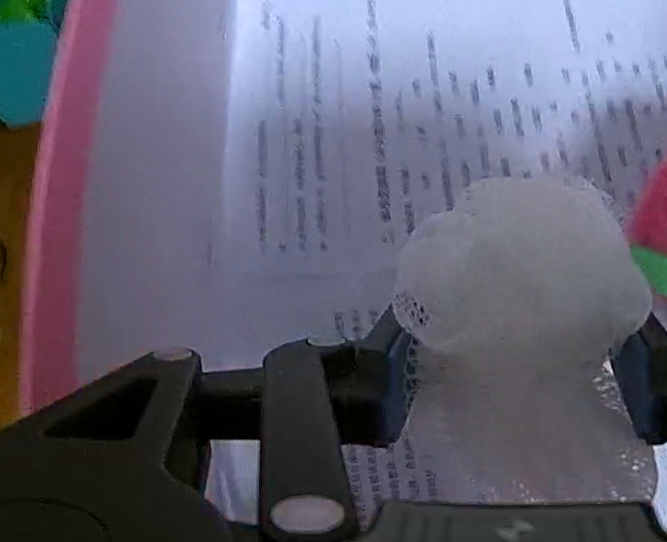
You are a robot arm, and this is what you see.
From where the camera sits, does the surface at (556, 78) lie nearer than the surface at (137, 454)? Return a boolean.
false
Find the distance between the surface at (126, 304) and the camera.
0.150 metres
Can you tell how far the surface at (271, 260) is from the camera?
0.227 metres
